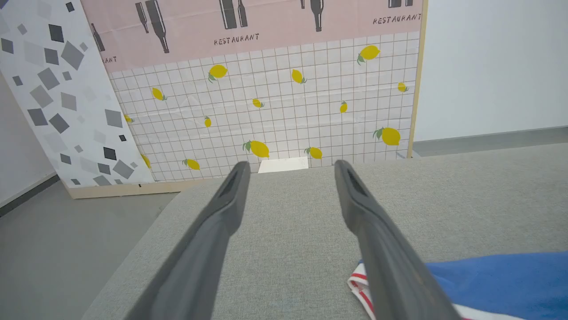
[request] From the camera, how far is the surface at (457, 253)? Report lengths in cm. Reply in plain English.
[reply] Roughly 23.4 cm from the viewpoint.
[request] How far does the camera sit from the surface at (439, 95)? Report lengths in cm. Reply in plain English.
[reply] About 94.5 cm.
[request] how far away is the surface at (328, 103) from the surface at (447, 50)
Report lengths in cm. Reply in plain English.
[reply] They're about 55.0 cm apart.
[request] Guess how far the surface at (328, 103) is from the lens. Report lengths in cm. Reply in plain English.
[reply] About 83.8 cm from the camera.
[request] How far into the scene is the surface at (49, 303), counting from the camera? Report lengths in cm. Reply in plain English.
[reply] Roughly 62.4 cm from the viewpoint.
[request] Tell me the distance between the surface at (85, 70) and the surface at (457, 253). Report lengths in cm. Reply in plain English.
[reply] It comes to 118.6 cm.
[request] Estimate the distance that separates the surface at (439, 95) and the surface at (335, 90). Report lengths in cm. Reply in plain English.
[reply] About 51.5 cm, straight-line.
